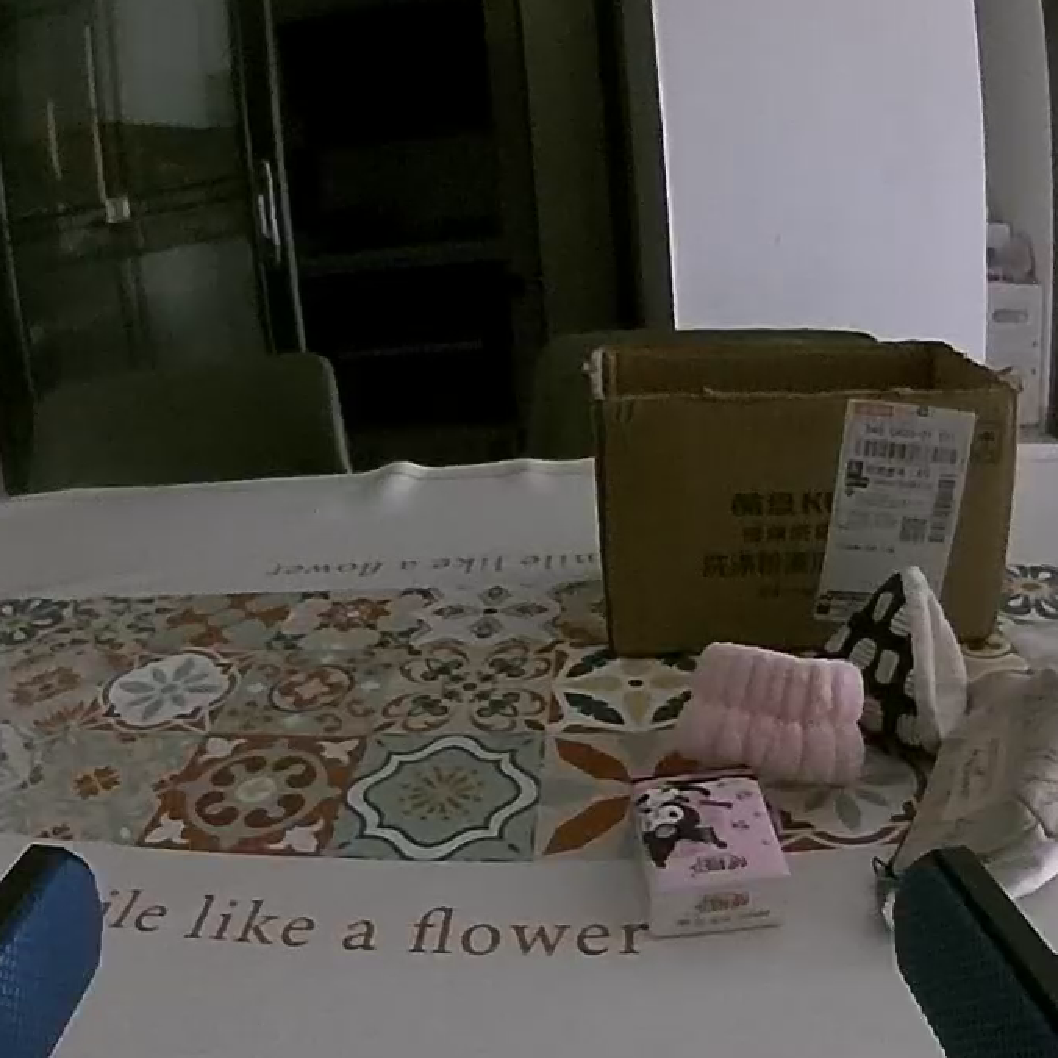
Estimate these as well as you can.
Need to know the nearer one: the cardboard box seen at (711, 439) or the pink fluffy roll.
=> the pink fluffy roll
Do you know how wide the pink fluffy roll is? No need to be exact.
=> roughly 2 inches
Give the 3D distance separating the cardboard box seen at (711, 439) and the pink fluffy roll seen at (772, 714). No need to be exact.
=> roughly 6 inches
